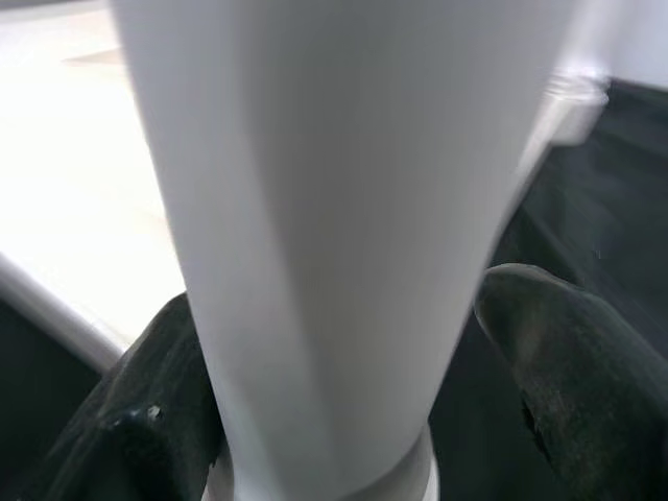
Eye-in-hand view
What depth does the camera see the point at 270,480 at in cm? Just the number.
6.6
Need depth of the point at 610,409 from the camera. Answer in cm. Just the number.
6.0
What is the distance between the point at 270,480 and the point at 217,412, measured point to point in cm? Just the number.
1.5
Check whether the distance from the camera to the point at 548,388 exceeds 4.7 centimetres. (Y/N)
Y
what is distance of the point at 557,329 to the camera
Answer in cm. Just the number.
6.9
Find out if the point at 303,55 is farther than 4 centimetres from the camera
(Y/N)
Y
